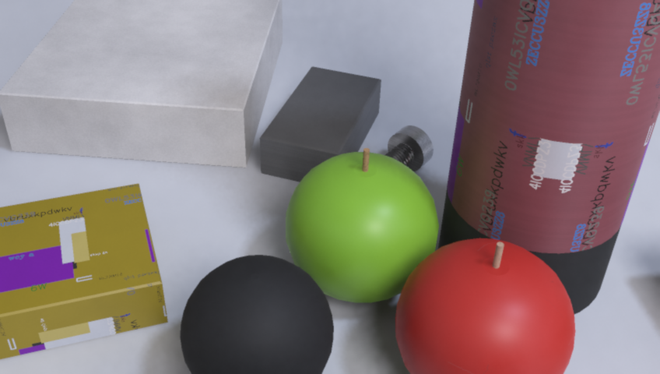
Which is the more distant of the ball near (257, 320) and the spot at pixel (275, 4)? Use a full sentence. Of the ball near (257, 320) and the spot at pixel (275, 4), the camera is farther from the spot at pixel (275, 4).
distance camera the bolt near (410, 147)
In inches, please. Roughly is fine. Use a full sentence. Along the camera's viewing axis, the bolt near (410, 147) is 16 inches out.
What's the depth of the block near (319, 122) in this frame? In inches, please. Roughly is fine. Use a full sentence. The distance between the camera and the block near (319, 122) comes out to 16 inches.
Is the spot at pixel (117, 142) out past 20 inches from the camera? Yes or no? no
Report the depth value at the spot at pixel (223, 137). In inches, please. Roughly is fine. Use a full sentence. Seen from the camera, the spot at pixel (223, 137) lies at a depth of 16 inches.
Along the viewing direction, how far away is the spot at pixel (322, 255)? In inches, please. Roughly is fine. Use a full sentence. The camera sees the spot at pixel (322, 255) at a depth of 12 inches.
Range to the spot at pixel (355, 256)? In inches, please. Roughly is fine. Use a full sentence. The depth of the spot at pixel (355, 256) is 12 inches.
Is the camera more than 7 inches away from the spot at pixel (518, 201)? Yes or no? yes
